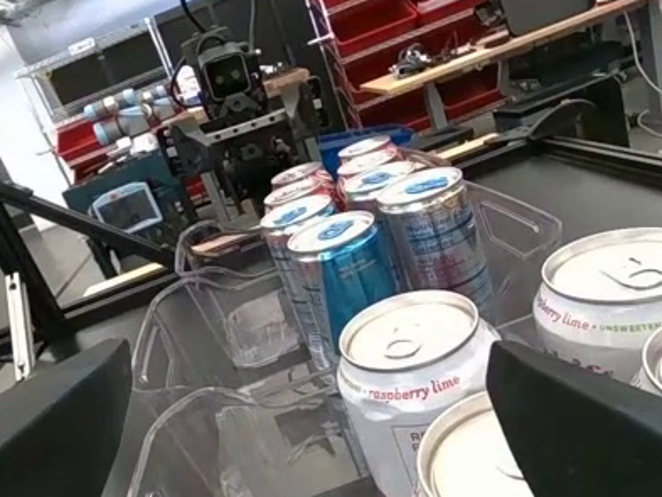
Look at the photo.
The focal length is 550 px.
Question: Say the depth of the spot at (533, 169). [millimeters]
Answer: 743 millimeters

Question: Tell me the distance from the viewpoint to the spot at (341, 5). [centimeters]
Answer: 336.6 centimeters

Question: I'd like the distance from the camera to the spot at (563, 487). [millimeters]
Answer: 88 millimeters

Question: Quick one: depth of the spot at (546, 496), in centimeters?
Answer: 9.2 centimeters

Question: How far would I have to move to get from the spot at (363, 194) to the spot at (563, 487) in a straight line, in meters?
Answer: 0.295 meters

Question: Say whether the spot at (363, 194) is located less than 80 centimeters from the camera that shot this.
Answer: Yes

